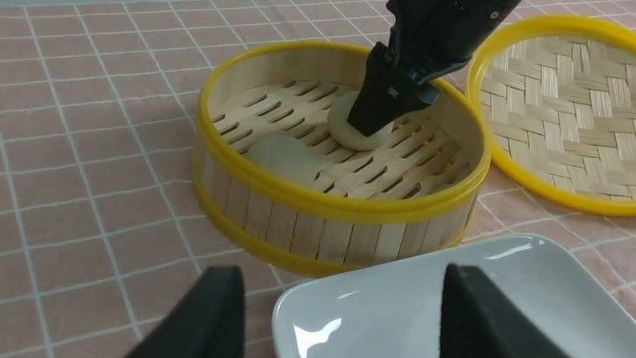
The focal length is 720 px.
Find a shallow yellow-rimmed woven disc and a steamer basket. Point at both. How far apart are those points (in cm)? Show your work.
Shallow yellow-rimmed woven disc: pixel (597, 111), depth ≈ 68.8 cm
Steamer basket: pixel (383, 211), depth ≈ 45.6 cm
Gap across the image ≈ 23.4 cm
Depth gap = 68.8 - 45.6 = 23.2 cm
Distance = sqrt(gap across the image^2 + depth gap^2) = sqrt(23.4^2 + 23.2^2) = 33.0 cm
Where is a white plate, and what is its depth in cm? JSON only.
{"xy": [354, 321], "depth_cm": 44.9}
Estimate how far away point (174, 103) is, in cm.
61.7
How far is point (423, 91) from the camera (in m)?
0.529
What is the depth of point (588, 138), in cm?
66.8
